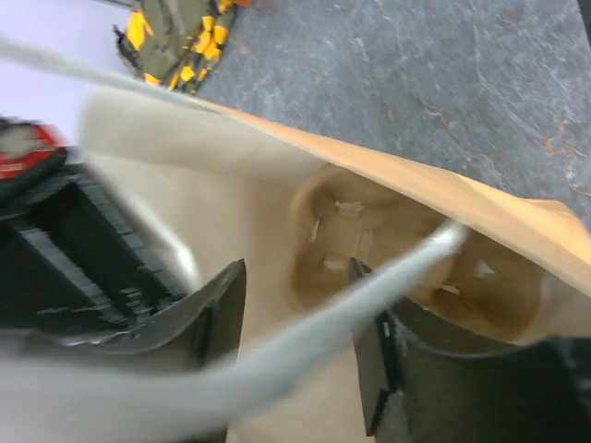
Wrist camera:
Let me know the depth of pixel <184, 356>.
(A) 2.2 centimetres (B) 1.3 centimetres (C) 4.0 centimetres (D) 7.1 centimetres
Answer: D
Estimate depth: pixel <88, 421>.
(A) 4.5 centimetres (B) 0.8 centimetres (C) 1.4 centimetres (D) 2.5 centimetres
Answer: A
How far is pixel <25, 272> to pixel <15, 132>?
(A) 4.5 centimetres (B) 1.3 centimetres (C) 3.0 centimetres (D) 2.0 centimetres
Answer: A
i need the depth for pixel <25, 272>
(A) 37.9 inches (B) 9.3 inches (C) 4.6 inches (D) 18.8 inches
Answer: C
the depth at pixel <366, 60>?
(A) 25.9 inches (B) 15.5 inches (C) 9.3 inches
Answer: B
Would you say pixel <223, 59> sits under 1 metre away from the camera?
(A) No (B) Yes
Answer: B
